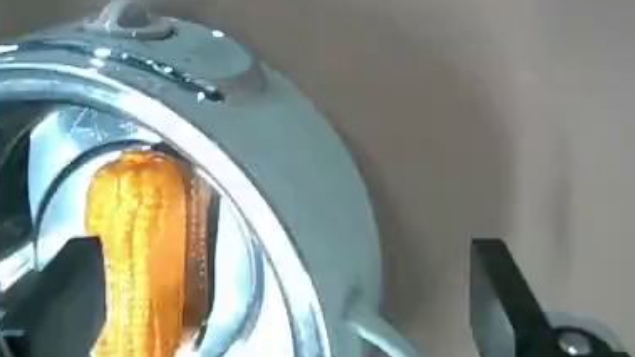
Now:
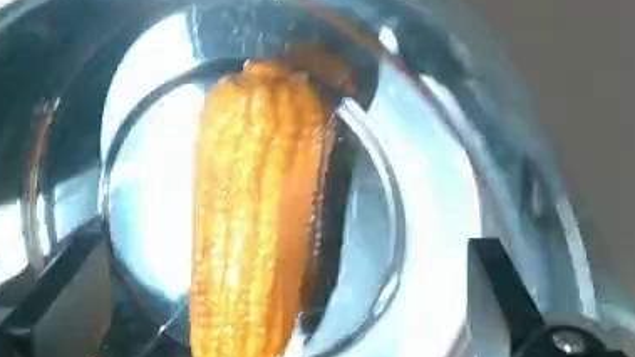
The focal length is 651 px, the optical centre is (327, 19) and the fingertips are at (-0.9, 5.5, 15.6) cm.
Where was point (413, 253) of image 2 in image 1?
[268, 285]
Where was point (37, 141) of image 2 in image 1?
out of view
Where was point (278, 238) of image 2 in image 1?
[150, 284]
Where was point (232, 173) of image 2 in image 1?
[110, 238]
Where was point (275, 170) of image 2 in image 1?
[142, 233]
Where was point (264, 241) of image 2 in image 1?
[139, 287]
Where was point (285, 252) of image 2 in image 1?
[158, 293]
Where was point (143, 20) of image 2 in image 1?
[41, 129]
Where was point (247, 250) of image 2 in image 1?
[126, 295]
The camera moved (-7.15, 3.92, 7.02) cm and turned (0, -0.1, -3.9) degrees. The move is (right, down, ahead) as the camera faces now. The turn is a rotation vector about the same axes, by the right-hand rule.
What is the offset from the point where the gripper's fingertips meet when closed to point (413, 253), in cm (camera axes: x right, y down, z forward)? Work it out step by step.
In image 1: (268, 285)
Lens distortion: small
Without the rotation = (268, 285) rotated by (0, 0.1, 3.9) degrees = (251, 280)
Shift in x = 251 - 413 = -162 px
Pixels from centre = 251 - 327 = -76 px
Depth = (focal length * move right - pixels from centre * move ahead) / shift = (651 * (-7.15) - (-76) * 7.02) / (-162) = (-4654.65 - (-533.52)) / (-162) = -4121.13 / (-162) = 25.4 cm
Right of the camera = (x - centre x) * depth / focal length = (413 - 327) * 25.4 / 651 = 3.4 cm
Down from the camera = (y - centre y) * depth / focal length = (253 - 19) * 25.4 / 651 = 9.1 cm
From the fingertips = (right, down, depth) - fingertips = (3.4, 9.1, 25.4) - (-0.9, 5.5, 15.6) = (4.3, 3.6, 9.8) cm
Between the fingers? no
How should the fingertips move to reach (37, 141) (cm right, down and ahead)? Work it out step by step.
In image 1: out of view, so can't triangulate
Depth by eye: about 27.2 cm
Right of the camera = (x - centre x) * depth / focal length = (37 - 327) * 27.2 / 651 = -12.1 cm
Down from the camera = (y - centre y) * depth / focal length = (141 - 19) * 27.2 / 651 = 5.1 cm
From the fingertips = (right, down, depth) - fingertips = (-12.1, 5.1, 27.2) - (-0.9, 5.5, 15.6) = (-11.2, -0.4, 11.6) cm
Between the fingers? no
